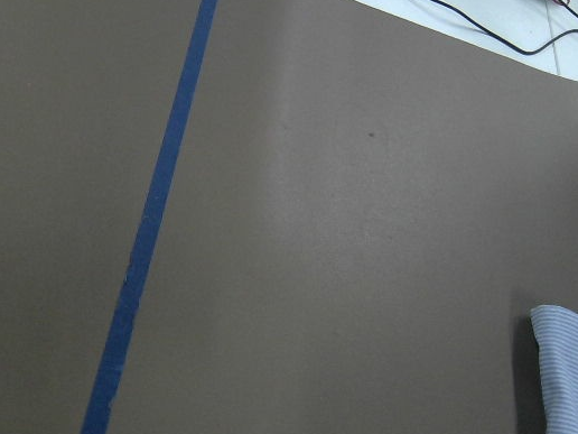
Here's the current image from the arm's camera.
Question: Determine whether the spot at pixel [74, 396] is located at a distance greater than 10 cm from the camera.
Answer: Yes.

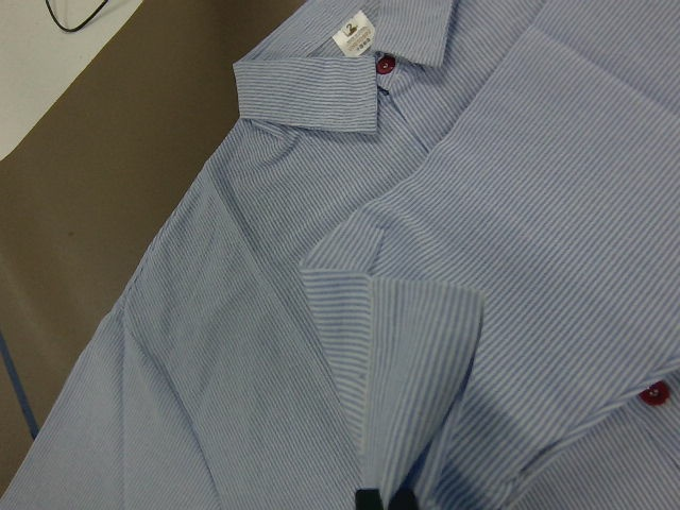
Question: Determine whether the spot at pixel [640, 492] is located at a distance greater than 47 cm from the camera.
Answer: No.

